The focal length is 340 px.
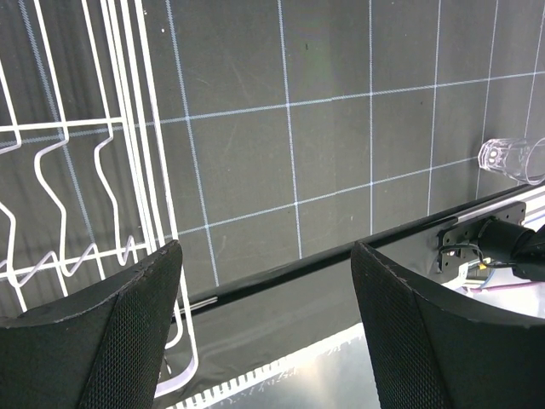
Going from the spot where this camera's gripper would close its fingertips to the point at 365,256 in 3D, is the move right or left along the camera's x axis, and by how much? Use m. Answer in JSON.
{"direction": "right", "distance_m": 0.038}

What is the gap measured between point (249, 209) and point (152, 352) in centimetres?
25.8

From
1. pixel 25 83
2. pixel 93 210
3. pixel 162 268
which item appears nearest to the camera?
pixel 162 268

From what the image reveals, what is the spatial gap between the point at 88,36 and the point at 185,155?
0.394ft

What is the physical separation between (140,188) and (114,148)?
0.041m

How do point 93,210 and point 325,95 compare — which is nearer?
point 93,210

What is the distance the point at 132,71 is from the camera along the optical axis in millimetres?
278

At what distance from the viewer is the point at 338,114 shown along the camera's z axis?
1.235ft

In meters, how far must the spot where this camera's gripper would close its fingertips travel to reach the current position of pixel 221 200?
0.203

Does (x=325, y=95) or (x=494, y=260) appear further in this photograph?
(x=494, y=260)

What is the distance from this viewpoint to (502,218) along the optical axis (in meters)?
0.545

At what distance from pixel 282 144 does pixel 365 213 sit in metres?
0.153

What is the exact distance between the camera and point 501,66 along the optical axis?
1.536 ft

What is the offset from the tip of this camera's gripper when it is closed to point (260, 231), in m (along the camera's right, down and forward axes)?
(-0.011, 0.010, 0.224)

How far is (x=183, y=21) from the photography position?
28.7 cm

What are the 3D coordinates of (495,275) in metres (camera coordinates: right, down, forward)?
(0.400, 0.125, 0.596)

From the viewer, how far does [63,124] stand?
0.264 metres

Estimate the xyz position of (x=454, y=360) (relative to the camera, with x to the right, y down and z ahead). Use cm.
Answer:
(3.6, 3.0, 6.5)

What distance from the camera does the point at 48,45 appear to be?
0.823 feet

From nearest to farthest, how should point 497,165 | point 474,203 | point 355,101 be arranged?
point 355,101 < point 497,165 < point 474,203

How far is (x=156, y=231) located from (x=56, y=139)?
0.114 metres

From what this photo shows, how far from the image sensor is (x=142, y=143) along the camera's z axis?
0.298 metres

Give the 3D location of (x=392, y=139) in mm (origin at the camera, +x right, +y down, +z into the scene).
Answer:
(149, -84, 418)

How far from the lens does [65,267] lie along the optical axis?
0.959 feet

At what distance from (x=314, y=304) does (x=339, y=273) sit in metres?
0.051

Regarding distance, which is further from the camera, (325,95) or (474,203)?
(474,203)

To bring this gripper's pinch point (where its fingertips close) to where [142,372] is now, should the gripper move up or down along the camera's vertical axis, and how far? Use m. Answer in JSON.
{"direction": "down", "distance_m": 0.032}
